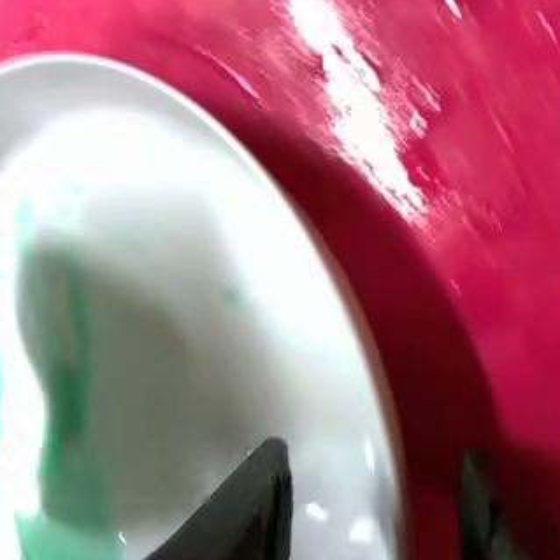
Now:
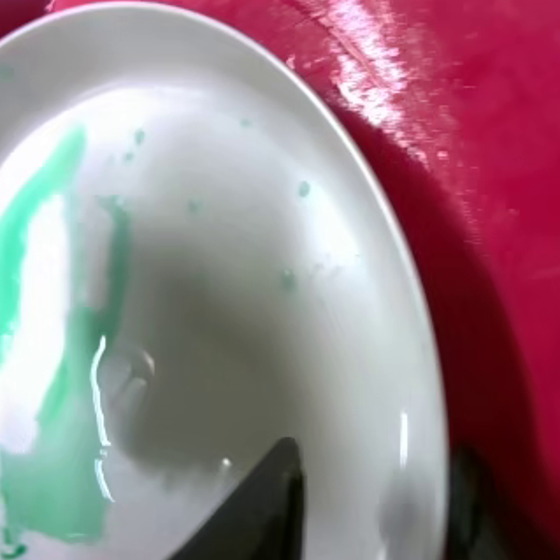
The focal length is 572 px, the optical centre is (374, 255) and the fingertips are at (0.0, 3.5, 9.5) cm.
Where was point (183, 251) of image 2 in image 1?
[134, 286]
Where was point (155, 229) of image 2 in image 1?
[105, 270]
